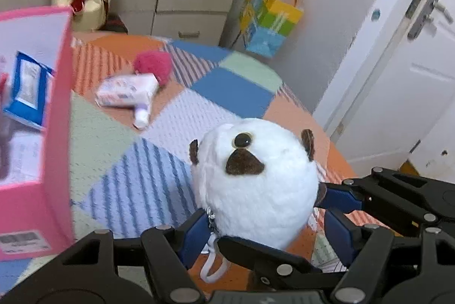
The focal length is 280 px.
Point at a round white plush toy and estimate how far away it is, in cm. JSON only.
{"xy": [259, 187], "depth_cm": 13.7}
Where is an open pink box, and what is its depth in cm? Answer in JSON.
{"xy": [55, 141], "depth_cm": 18.7}
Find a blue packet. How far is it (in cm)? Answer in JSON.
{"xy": [28, 88], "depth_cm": 24.0}
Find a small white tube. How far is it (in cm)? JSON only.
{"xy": [142, 113], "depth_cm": 33.7}
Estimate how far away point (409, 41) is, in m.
0.761
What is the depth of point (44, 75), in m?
0.282
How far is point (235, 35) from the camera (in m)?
1.238
